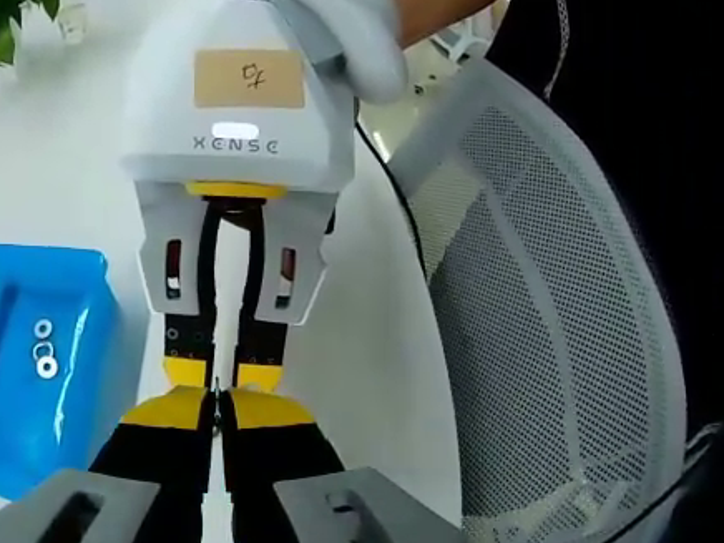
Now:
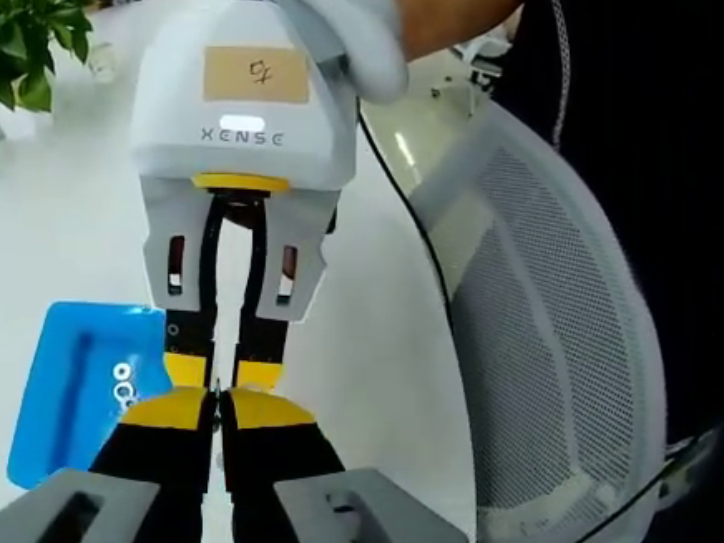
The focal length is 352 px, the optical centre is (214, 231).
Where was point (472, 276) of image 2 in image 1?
[458, 250]
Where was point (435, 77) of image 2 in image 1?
[421, 70]
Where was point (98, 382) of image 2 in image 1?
[18, 340]
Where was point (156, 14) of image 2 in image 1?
out of view
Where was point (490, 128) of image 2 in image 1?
[479, 84]
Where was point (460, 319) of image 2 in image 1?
[443, 297]
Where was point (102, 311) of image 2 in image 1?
[24, 255]
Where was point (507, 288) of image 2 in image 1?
[498, 260]
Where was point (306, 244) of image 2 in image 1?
moved
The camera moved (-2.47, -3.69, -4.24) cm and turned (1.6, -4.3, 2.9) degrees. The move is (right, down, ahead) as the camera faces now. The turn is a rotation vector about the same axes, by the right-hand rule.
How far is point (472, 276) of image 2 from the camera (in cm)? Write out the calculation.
In image 1: (458, 250)
Lens distortion: too large to triangulate
Estimated depth: about 30.0 cm
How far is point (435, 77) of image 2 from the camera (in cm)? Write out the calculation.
In image 1: (421, 70)
Lens distortion: too large to triangulate
Estimated depth: about 205.9 cm
